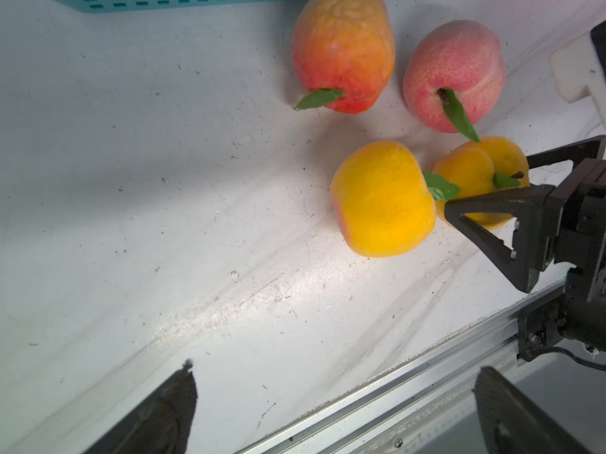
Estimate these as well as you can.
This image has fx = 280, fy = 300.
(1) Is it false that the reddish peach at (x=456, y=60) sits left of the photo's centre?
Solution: yes
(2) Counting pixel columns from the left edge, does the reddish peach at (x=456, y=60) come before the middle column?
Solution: no
